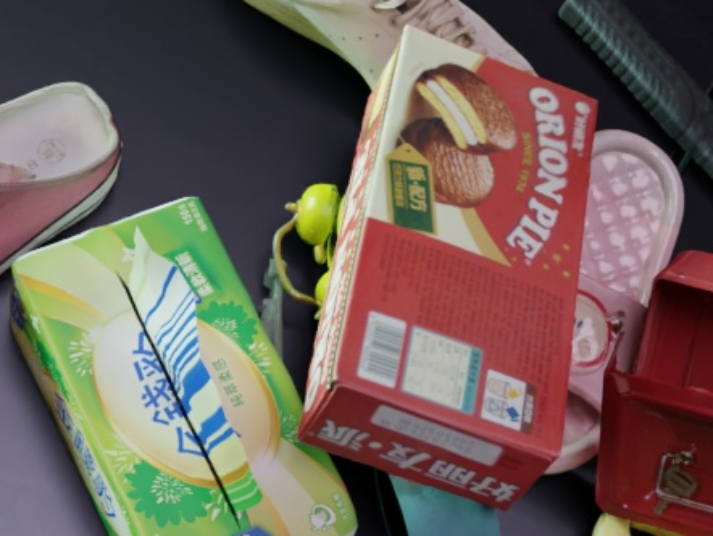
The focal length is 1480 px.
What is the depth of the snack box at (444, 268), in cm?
73.8
